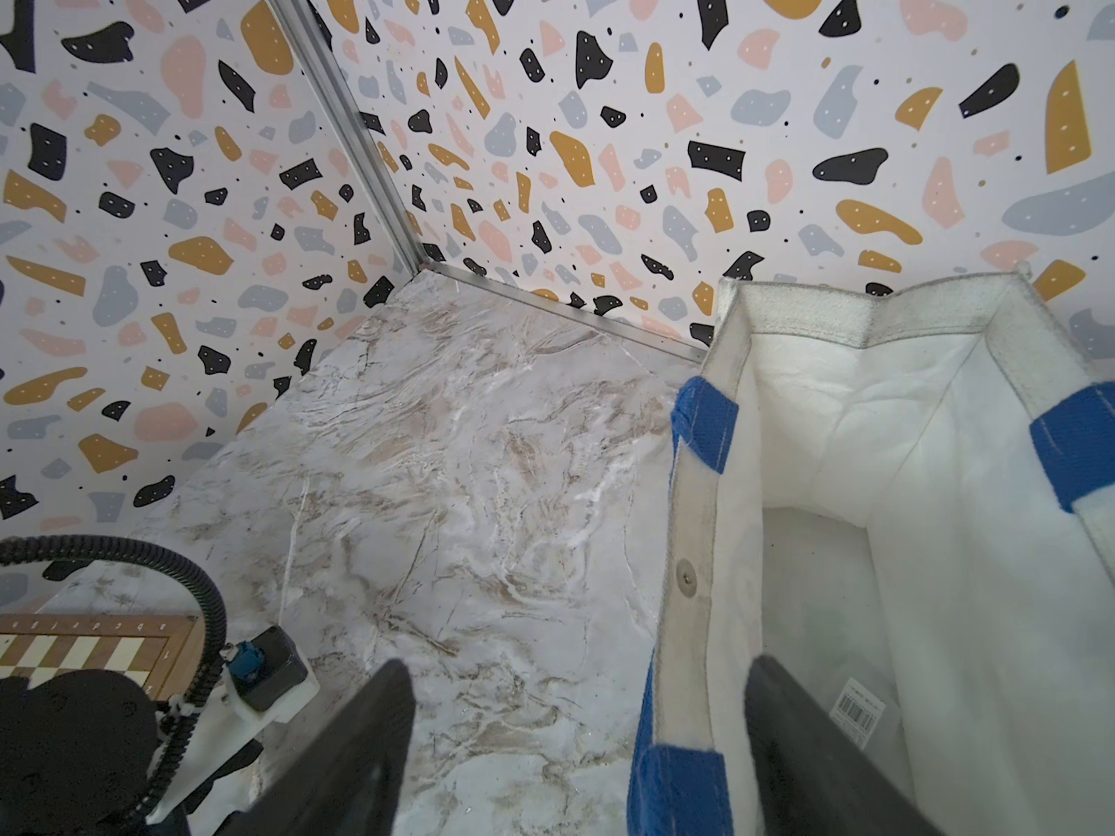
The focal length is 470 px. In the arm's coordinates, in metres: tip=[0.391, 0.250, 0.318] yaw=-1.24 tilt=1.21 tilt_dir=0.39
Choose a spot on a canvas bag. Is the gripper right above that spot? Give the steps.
Canvas bag: at (992, 573)
Where the gripper would land: (658, 813)
Error right in the picture ≈ 0.181 m
Error up in the picture ≈ 0.076 m
Picture right, in the arm's axes = (cos(yaw), sin(yaw)) = (cos(-1.24), sin(-1.24)) = (0.325, -0.946)
Picture up, in the arm's axes = (-sin(yaw), cos(yaw)) = (0.946, 0.325)
Move = error right · picture right + error up · picture up = 0.181 · (0.325, -0.946) + 0.076 · (0.946, 0.325) = (0.131, -0.147) m
Goal = tip + move = (0.391, 0.250) + (0.131, -0.147) = (0.522, 0.103) m
Distance to move = √(0.131² + (-0.147)²) = 0.197 m
Lined up (within 0.02 m)? 0.197 ≥ 0.02, so no
